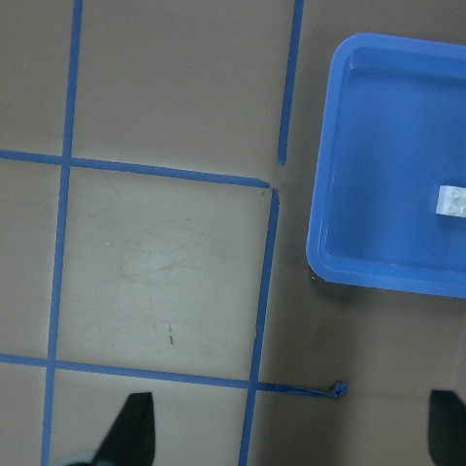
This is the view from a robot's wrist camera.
camera depth of the blue tray at (423,116):
0.504 m
horizontal and vertical TCP correction for the blue tray at (423,116):
0.172 m to the right / 0.154 m up
